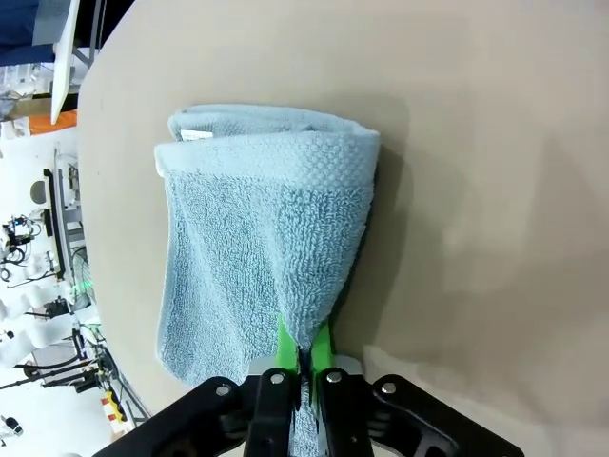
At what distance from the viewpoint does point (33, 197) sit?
2519mm

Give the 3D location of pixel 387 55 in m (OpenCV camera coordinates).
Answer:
(0.030, -0.067, 0.114)

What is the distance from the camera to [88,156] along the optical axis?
1.655 feet

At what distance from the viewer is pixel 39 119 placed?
2469 millimetres

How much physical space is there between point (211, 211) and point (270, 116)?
57 millimetres

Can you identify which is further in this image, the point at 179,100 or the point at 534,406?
the point at 179,100

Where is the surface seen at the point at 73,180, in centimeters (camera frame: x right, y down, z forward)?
(-222.8, -53.5, 275.5)

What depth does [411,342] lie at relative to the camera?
0.422ft

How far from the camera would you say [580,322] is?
81 mm

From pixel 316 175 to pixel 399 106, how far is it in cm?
4.0

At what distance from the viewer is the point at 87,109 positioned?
0.493 m

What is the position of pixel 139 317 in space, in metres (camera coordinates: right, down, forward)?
(-0.213, 0.104, 0.398)

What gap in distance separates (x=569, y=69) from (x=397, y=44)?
0.062 m

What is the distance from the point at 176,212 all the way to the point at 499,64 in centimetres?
19.0

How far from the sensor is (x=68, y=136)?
286.3 cm

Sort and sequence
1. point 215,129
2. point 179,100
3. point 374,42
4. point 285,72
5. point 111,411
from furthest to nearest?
point 111,411 > point 179,100 > point 215,129 > point 285,72 > point 374,42

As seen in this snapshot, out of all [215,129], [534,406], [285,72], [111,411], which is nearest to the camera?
[534,406]

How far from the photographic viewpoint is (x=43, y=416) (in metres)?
2.409

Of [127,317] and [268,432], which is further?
[127,317]

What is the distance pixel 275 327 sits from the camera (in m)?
0.160

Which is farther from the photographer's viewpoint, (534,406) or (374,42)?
(374,42)

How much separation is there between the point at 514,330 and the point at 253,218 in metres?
0.115

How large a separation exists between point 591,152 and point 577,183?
0.034 ft
